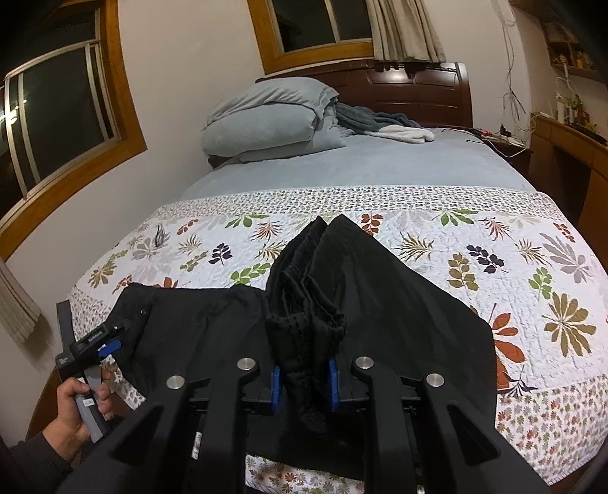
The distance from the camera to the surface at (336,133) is 114 centimeters.
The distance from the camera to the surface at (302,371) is 9 centimeters.
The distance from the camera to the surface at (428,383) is 6 centimeters.
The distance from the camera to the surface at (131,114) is 108 centimeters.
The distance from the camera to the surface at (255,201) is 81 centimeters.
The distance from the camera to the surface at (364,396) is 7 centimeters.
